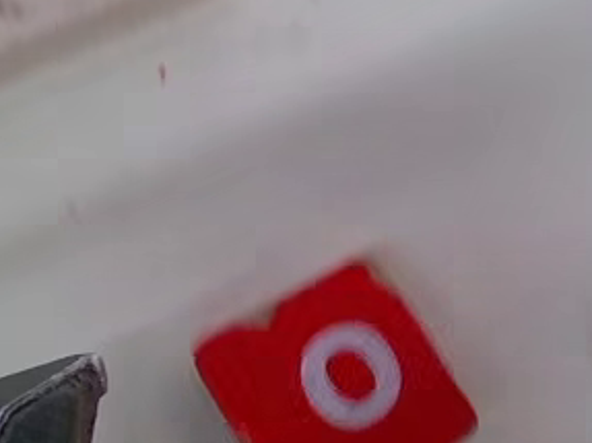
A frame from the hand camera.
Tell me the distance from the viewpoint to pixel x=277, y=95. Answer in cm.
14.2 cm

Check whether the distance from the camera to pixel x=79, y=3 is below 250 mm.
yes

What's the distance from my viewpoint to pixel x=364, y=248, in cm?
13.0 cm

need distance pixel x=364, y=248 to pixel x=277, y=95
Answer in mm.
31 mm

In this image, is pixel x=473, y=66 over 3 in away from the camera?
yes

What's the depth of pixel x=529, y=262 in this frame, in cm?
12.8 cm

